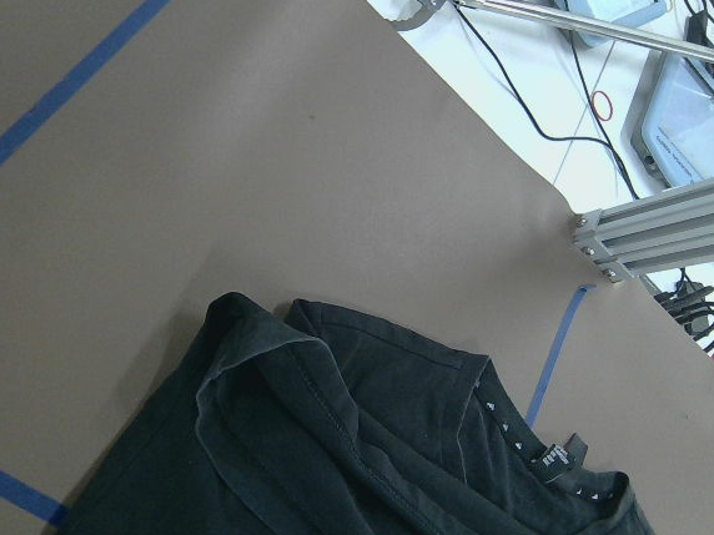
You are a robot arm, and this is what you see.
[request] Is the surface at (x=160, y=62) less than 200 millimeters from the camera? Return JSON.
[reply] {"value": false}
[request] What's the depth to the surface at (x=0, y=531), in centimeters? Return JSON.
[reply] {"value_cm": 27.5}
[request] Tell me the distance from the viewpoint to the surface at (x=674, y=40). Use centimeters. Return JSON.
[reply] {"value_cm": 77.7}
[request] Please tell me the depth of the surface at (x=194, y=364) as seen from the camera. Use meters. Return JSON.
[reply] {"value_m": 0.330}
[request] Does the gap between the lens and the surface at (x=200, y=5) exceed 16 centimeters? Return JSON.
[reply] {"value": true}
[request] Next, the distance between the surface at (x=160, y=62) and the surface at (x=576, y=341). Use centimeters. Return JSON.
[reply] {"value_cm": 39.5}
